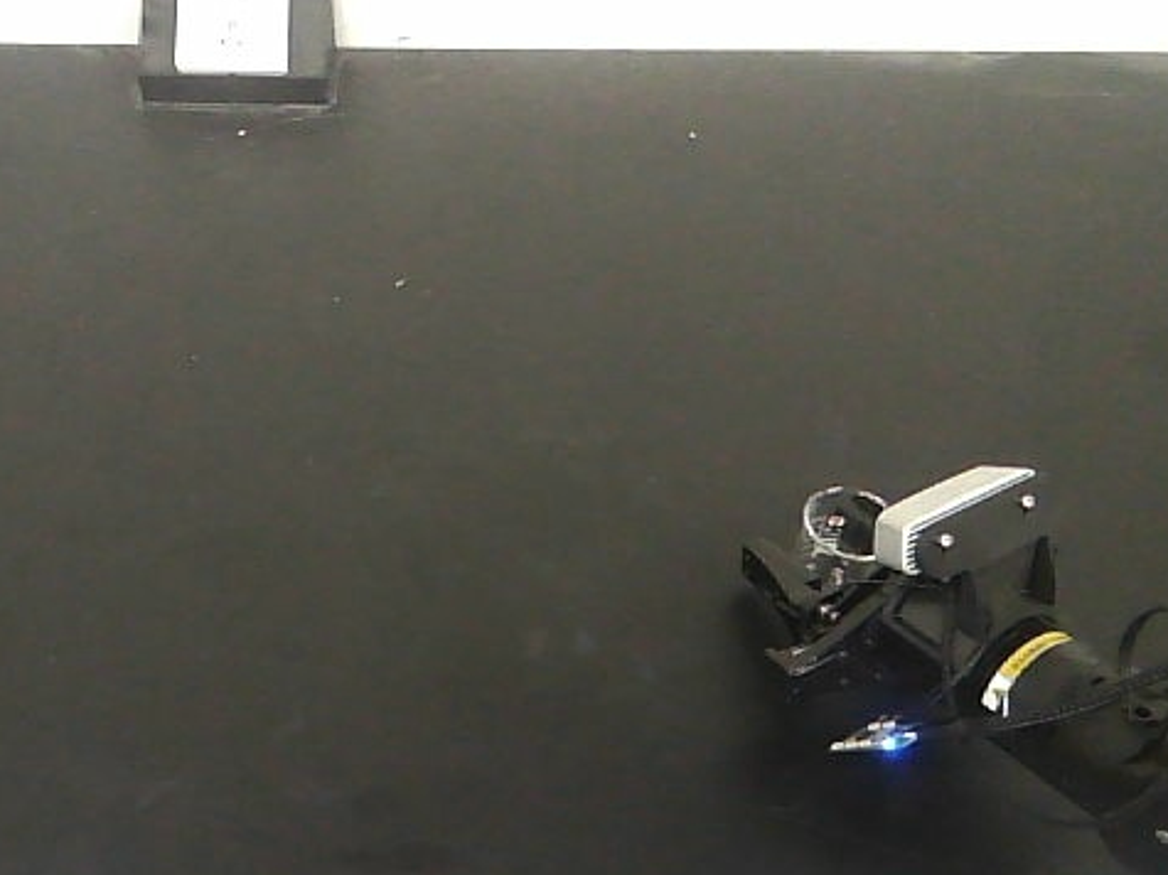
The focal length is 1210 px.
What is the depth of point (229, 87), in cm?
94.1
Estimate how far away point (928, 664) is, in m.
0.55
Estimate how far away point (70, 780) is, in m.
0.57
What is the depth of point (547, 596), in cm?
64.8
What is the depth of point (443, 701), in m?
0.60
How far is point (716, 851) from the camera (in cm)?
55.5
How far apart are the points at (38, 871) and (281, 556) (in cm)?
20.5
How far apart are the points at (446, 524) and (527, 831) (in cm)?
19.4
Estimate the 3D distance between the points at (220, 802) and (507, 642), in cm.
16.6
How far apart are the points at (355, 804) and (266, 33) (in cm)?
64.9
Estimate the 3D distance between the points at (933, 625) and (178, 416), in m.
0.44
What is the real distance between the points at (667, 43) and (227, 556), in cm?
63.2
